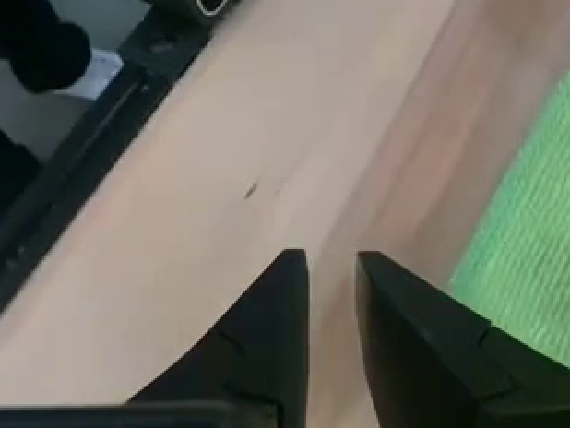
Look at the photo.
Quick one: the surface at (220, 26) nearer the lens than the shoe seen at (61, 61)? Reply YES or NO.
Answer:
YES
